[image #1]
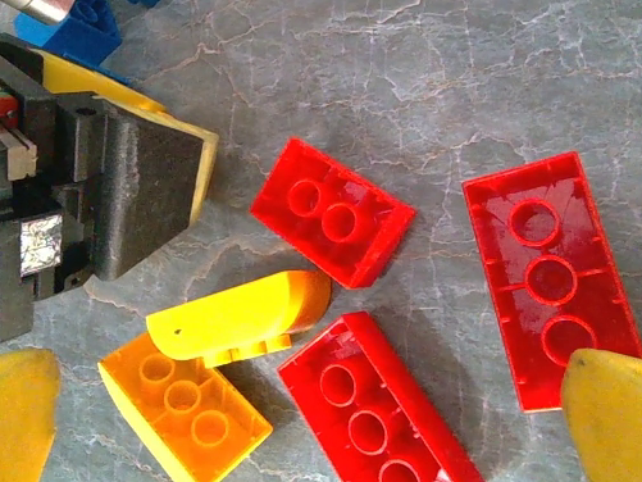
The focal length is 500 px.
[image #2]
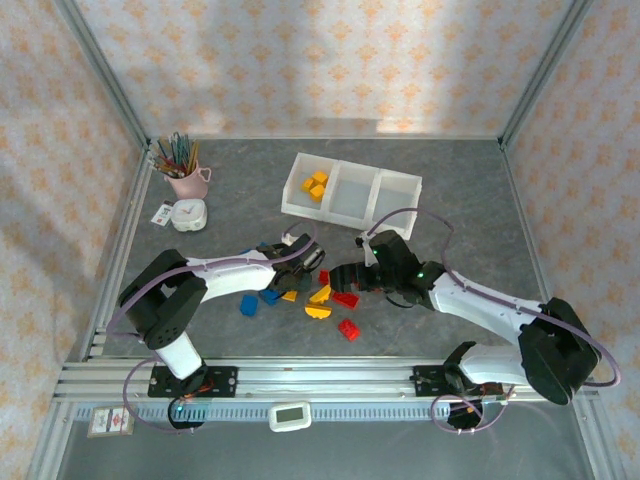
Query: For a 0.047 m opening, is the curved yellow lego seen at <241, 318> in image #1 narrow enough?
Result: Yep
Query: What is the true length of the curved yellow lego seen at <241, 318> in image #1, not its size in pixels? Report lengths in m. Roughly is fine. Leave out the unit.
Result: 0.06
